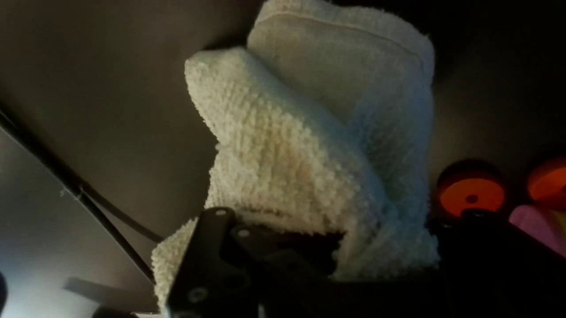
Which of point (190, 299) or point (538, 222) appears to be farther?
point (538, 222)

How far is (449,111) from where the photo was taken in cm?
18.1

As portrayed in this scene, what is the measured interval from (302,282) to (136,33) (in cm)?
18.1

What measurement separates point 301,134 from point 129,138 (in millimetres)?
191

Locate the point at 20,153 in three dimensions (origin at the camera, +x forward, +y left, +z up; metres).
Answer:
(0.297, 0.242, 0.006)

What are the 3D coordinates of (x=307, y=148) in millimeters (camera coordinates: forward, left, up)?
(114, -8, 4)

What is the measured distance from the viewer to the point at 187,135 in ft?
0.793

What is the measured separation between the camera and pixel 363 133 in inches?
4.94

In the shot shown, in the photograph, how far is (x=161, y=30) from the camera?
0.624 feet

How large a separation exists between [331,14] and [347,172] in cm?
7.6

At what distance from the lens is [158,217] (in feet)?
1.042

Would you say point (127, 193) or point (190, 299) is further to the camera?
point (127, 193)

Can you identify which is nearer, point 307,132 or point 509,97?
point 307,132

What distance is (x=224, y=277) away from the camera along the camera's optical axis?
0.088 metres

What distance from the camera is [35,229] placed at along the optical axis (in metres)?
0.396

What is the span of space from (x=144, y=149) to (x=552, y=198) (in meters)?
0.284

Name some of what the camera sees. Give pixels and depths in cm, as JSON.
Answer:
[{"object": "tub", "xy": [536, 226], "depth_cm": 20.0}, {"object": "cloth", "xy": [274, 145], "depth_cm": 12.1}]

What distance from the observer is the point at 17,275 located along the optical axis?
520 mm
